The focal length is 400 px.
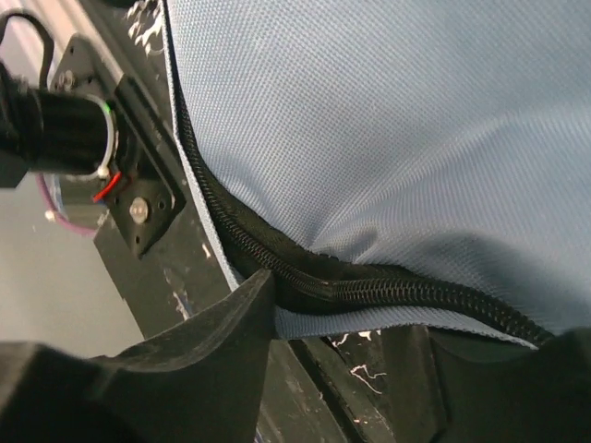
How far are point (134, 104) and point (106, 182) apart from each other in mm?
66

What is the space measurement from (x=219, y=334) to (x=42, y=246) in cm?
41.5

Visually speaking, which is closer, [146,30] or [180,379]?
[180,379]

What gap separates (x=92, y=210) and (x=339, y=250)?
11.61 inches

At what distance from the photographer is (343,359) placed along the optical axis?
22.0cm

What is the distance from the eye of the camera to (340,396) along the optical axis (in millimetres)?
225

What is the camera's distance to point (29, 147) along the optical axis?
27.1 cm

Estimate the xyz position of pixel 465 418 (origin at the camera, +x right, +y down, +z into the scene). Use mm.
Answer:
(25, 29, 57)

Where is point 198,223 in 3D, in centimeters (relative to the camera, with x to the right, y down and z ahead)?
(-6.7, 0.2, 28.8)

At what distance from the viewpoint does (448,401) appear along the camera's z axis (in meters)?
0.062

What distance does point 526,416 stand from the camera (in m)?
0.043

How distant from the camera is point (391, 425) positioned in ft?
0.667

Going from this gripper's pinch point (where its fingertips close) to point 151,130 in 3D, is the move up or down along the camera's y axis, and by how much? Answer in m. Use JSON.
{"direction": "up", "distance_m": 0.088}

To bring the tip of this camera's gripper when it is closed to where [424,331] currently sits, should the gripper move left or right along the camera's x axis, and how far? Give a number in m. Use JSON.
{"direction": "right", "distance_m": 0.022}

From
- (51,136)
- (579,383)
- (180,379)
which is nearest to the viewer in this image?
(579,383)

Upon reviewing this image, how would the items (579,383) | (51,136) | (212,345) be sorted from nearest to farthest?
(579,383)
(212,345)
(51,136)

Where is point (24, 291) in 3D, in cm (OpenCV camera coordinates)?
(-29.1, 7.5, 45.5)

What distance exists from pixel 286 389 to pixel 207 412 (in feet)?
0.627

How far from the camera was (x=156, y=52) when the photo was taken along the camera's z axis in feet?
1.010

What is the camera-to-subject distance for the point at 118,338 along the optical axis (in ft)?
1.148

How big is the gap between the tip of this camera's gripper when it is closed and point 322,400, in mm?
120

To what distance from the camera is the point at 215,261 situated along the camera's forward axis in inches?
11.00

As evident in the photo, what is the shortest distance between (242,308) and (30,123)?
0.801 ft

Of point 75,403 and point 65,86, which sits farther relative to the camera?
point 65,86

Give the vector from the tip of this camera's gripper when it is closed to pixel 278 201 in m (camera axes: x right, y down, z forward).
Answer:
(-0.012, -0.027, 0.004)

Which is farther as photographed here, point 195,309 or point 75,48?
point 75,48

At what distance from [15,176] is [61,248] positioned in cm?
14.5
